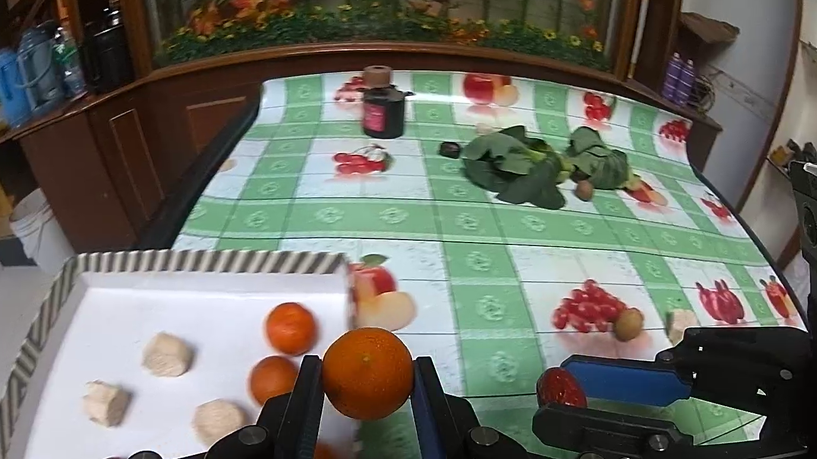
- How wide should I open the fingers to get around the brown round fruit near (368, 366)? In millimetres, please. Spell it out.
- twenty-nine millimetres
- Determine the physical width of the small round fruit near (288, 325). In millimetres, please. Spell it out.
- thirty-two millimetres
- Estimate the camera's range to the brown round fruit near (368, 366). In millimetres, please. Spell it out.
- one hundred nine millimetres
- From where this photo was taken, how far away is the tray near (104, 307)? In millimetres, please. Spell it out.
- two hundred thirty millimetres
